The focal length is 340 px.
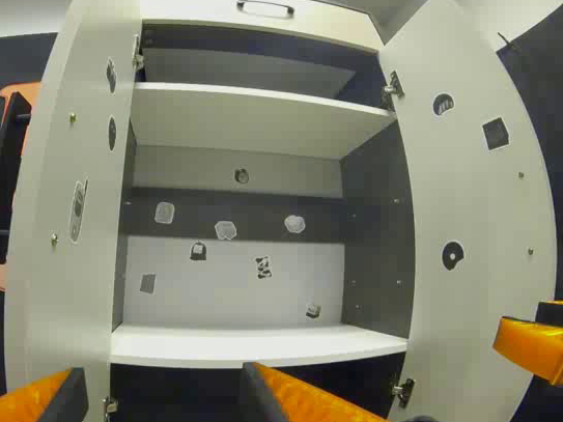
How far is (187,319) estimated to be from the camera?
0.596 meters

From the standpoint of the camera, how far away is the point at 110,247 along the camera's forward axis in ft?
1.048

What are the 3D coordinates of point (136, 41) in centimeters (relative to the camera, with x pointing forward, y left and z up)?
(44.6, 21.2, 32.3)

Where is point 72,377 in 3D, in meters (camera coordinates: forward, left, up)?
(0.108, 0.085, -0.086)

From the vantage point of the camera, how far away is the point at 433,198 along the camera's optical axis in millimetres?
467

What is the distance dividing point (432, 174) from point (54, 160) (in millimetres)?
480

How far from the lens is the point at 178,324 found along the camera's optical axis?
0.589 meters

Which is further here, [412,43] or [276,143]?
[276,143]

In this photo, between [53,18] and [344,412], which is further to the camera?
[53,18]

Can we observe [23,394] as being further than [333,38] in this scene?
No

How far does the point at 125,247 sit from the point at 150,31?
0.481 metres

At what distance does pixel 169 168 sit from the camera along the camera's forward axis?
0.629m

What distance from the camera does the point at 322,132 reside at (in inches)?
25.26

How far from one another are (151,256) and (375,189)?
456 millimetres

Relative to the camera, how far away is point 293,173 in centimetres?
72.1

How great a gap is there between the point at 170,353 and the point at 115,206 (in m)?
0.229

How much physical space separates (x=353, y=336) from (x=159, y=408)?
391mm

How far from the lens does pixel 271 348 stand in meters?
0.451

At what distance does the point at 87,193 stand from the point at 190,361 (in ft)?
0.883

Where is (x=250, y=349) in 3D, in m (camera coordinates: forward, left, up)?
(0.440, 0.031, -0.224)

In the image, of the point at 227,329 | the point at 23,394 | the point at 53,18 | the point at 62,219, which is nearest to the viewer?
the point at 23,394

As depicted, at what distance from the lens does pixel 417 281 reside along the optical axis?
48.4 cm

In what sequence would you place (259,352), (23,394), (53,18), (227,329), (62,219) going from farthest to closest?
(53,18)
(227,329)
(259,352)
(62,219)
(23,394)
